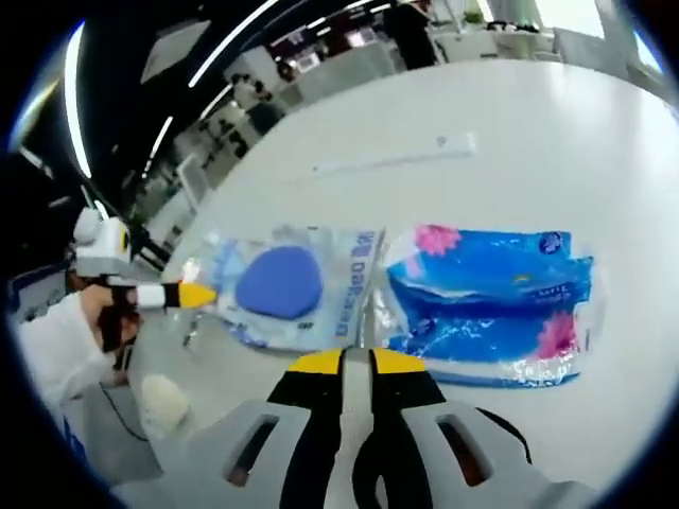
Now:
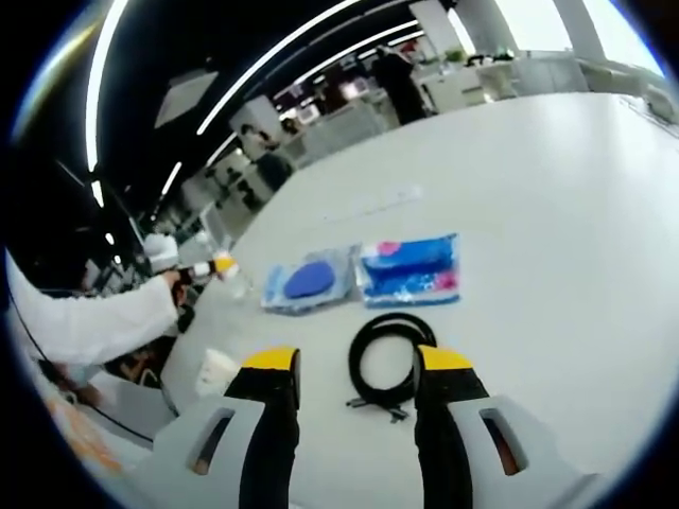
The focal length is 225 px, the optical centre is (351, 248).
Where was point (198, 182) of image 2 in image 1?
[191, 136]
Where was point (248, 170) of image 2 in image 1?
[242, 120]
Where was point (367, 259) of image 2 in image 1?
[399, 271]
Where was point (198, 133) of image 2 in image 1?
[190, 85]
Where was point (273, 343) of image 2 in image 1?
[225, 382]
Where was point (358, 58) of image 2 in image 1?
[367, 9]
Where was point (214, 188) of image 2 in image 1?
[207, 140]
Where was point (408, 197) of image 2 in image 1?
[455, 147]
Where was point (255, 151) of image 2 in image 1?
[247, 100]
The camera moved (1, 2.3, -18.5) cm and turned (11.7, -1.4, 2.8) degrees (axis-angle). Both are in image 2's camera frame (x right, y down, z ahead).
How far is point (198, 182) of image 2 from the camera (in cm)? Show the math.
Same point in image 1: (191, 136)
Lens distortion: too large to triangulate
Depth by eye ≈ 405.5 cm
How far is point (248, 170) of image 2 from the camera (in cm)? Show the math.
Same point in image 1: (242, 120)
Lens distortion: too large to triangulate
Depth by eye ≈ 393.6 cm
